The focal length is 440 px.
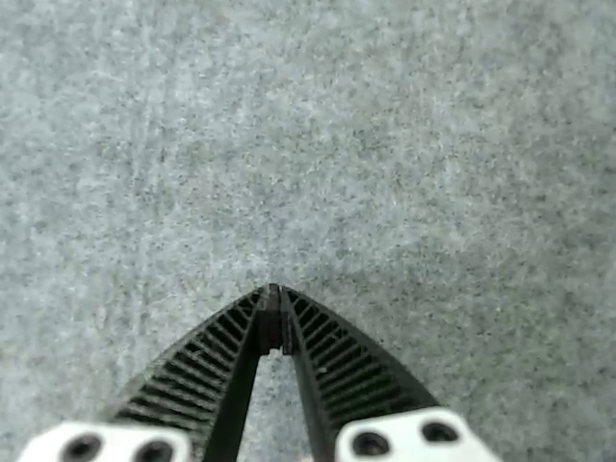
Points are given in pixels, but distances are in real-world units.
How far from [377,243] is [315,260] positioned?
0.017 m

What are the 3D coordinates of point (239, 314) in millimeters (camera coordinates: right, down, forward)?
(-14, 22, 107)

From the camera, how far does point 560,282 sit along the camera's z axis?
0.103 metres

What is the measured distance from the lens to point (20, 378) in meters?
0.126

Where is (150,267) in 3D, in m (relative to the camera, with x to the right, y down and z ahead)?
(-0.040, 0.011, 0.121)

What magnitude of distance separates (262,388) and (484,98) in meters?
0.092

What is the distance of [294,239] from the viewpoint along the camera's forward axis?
0.115 metres

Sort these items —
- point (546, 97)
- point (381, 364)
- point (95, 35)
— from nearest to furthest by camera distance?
point (381, 364)
point (546, 97)
point (95, 35)

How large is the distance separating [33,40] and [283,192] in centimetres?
9.0

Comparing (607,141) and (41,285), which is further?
(41,285)

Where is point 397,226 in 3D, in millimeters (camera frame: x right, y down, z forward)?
(26, 0, 111)

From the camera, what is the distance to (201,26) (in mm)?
123

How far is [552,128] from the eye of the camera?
106 millimetres

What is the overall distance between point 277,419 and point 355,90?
0.087 m

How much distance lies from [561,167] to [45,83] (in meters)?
0.142

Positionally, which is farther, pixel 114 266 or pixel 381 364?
pixel 114 266

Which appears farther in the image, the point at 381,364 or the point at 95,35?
the point at 95,35

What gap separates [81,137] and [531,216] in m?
0.123

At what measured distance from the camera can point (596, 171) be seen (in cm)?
10.4

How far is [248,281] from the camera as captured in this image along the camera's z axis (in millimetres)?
116

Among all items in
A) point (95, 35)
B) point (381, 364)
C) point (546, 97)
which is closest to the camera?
point (381, 364)

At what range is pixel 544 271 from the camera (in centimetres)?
10.4

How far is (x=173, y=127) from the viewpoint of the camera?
0.401 feet
